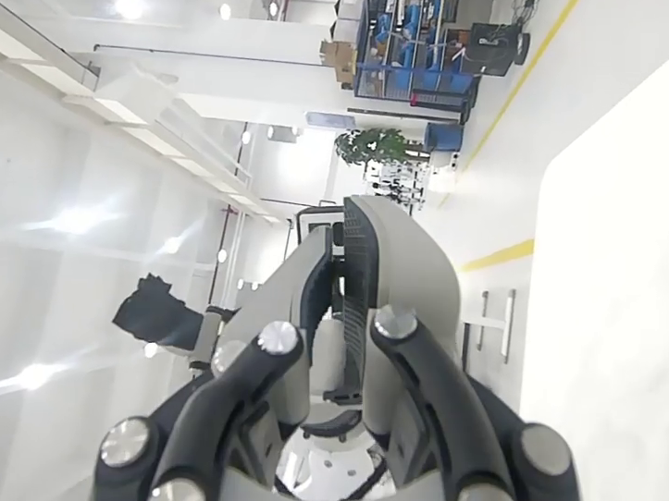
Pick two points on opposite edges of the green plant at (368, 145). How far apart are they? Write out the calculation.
True size ≈ 105.2 cm
Endpoints: (335, 149), (407, 142)
Apparent size = √((407 - 335)² + (149 - 142)²) = 72 px
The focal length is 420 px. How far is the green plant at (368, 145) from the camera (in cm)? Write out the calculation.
Distance from the camera = focal length × true size / apparent size = 420 × 105.2 / 72 = 613.7 cm
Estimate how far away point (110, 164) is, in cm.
615.3
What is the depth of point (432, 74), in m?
5.045
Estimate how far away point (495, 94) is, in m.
4.194
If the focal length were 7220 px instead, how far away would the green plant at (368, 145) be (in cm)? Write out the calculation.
Distance from the camera = focal length × true size / apparent size = 7220 × 105.2 / 72 = 10549.2 cm
